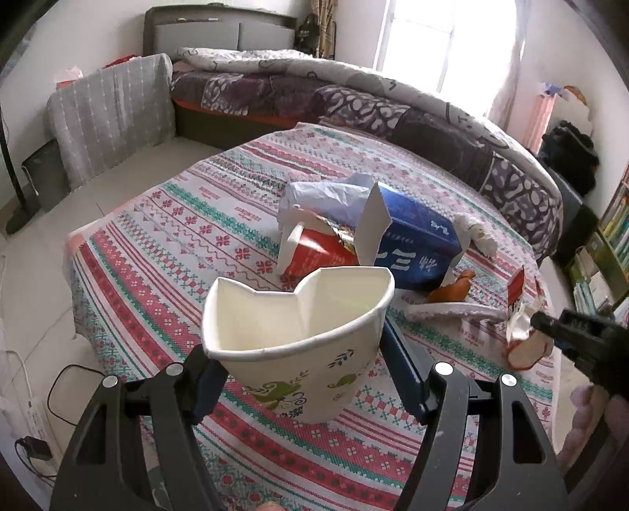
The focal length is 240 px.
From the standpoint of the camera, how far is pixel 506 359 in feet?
0.60

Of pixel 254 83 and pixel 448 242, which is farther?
pixel 254 83

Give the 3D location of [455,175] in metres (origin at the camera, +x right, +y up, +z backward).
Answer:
(0.358, 0.210, -0.489)

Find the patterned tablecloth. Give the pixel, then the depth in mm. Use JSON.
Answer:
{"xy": [157, 275], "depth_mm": 200}

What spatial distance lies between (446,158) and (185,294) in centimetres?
60.4

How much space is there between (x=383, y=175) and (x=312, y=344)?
1.224ft

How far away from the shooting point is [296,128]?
463 mm

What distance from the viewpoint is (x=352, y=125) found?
1.862 feet

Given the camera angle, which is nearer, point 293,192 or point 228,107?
point 293,192

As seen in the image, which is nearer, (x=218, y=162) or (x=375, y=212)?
(x=375, y=212)

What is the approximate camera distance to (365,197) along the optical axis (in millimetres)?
232

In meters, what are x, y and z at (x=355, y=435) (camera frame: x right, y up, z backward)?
(0.032, -0.123, -0.136)

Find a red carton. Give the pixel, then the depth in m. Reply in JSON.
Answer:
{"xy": [315, 252], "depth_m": 0.195}

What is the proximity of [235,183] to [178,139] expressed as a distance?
1.12 meters

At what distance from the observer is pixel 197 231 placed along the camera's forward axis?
0.803 feet

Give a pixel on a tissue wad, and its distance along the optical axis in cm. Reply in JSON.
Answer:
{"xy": [480, 232], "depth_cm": 28.5}

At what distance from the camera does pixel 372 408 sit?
0.15 m

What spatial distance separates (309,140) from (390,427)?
1.527ft

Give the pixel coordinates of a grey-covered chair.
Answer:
(110, 114)

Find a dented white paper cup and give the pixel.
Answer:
(299, 334)

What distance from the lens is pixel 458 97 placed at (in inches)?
66.47

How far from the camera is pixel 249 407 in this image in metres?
0.14

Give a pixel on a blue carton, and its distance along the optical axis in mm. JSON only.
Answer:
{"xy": [417, 244], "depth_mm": 182}
